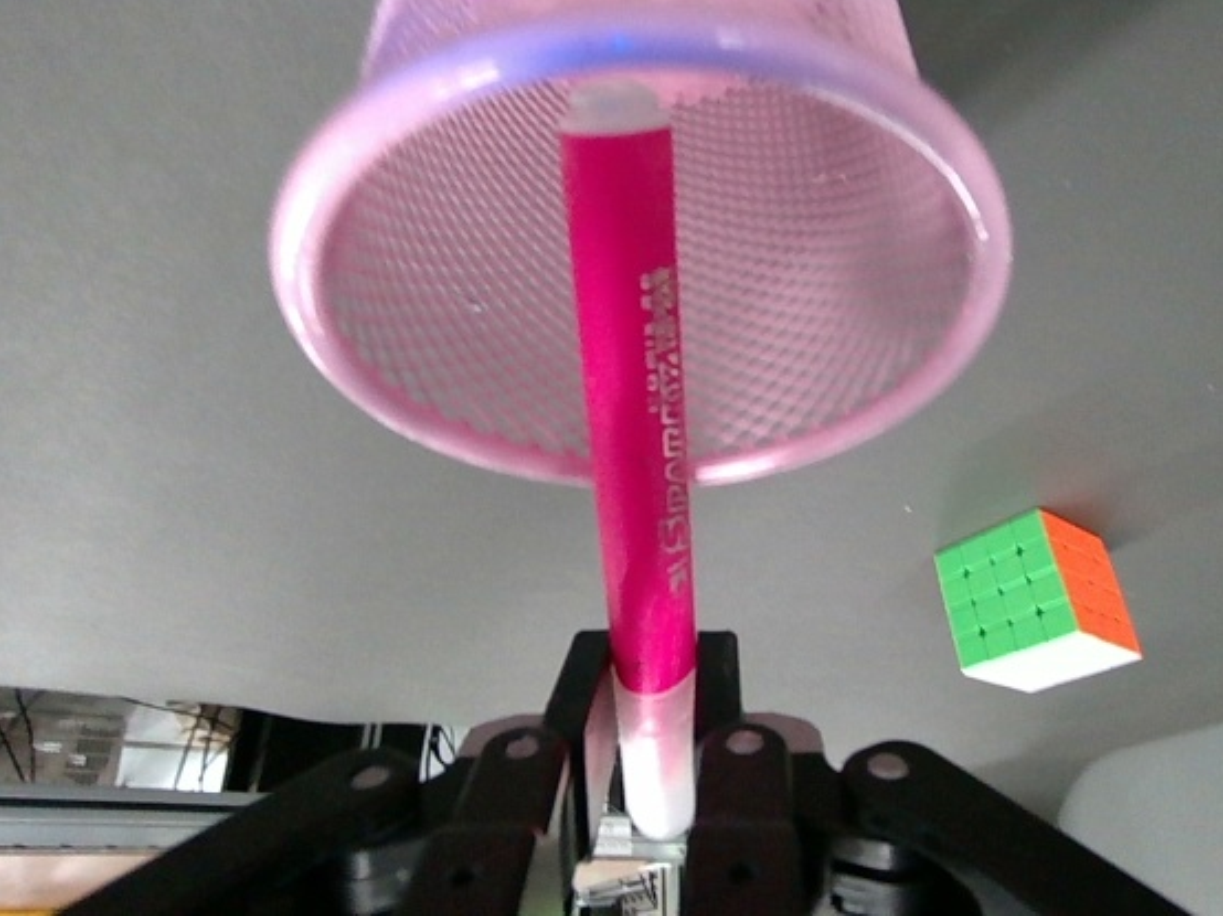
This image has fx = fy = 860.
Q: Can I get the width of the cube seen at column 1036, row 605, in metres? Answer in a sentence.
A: The cube seen at column 1036, row 605 is approximately 0.080 m in width.
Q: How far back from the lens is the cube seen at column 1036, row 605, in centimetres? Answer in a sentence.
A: The distance between the lens and the cube seen at column 1036, row 605 is 37.2 cm.
